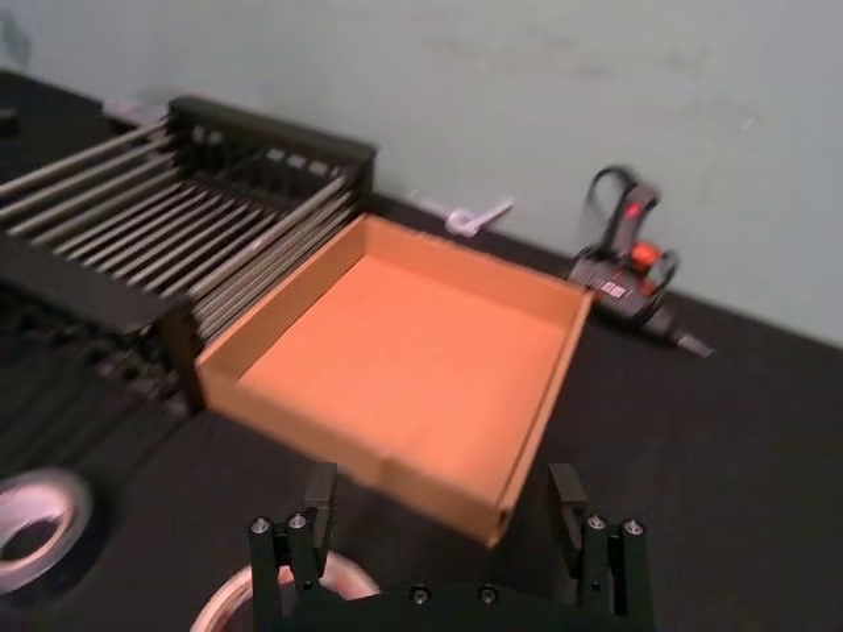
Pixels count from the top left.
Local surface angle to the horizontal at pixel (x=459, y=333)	1°
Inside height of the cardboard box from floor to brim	37 millimetres
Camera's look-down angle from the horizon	42°
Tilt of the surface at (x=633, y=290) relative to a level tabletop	35°
